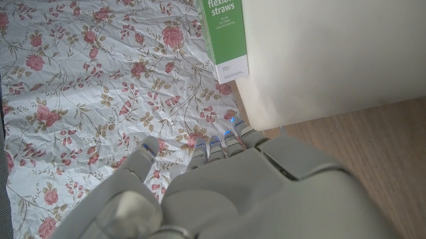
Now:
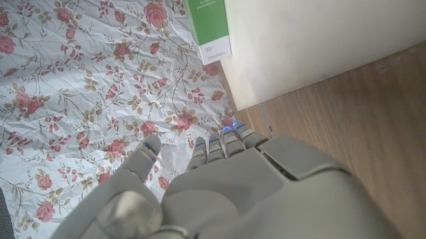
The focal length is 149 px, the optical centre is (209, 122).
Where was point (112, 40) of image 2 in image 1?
[130, 60]
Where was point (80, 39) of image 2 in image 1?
[101, 58]
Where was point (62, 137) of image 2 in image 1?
[73, 151]
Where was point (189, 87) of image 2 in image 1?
[201, 106]
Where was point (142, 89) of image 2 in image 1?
[155, 106]
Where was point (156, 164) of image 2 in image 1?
[163, 185]
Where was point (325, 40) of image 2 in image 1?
[382, 57]
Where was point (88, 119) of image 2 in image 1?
[101, 134]
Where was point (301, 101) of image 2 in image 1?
[338, 128]
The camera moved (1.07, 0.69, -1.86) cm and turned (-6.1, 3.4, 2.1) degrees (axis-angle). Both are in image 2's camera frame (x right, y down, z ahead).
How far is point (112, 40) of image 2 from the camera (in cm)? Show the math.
Match in image 1: (130, 60)
Lens distortion: small, but non-square pixels can throw off triangulation
Depth by eye ≈ 51.9 cm
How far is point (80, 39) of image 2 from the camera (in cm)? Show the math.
Match in image 1: (101, 58)
Lens distortion: small, but non-square pixels can throw off triangulation
Depth by eye ≈ 51.2 cm
